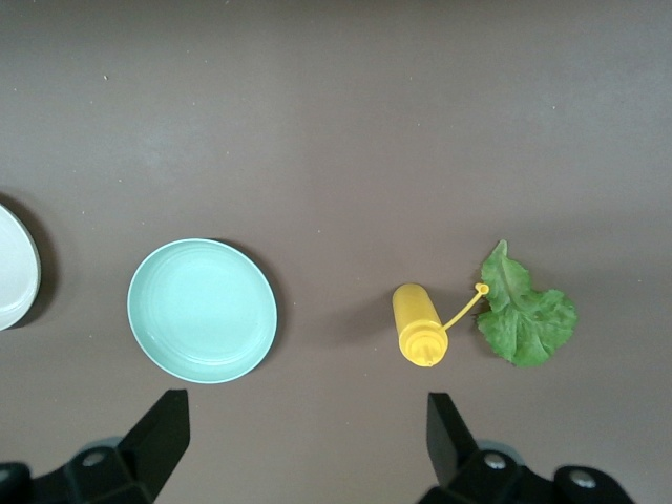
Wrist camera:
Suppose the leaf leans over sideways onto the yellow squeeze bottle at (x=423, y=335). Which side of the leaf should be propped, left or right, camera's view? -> left
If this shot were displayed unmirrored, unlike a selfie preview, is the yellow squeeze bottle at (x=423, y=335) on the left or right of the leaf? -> left
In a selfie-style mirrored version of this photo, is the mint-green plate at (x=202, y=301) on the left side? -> no
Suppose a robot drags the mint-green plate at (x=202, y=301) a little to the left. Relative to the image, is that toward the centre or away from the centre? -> away from the centre
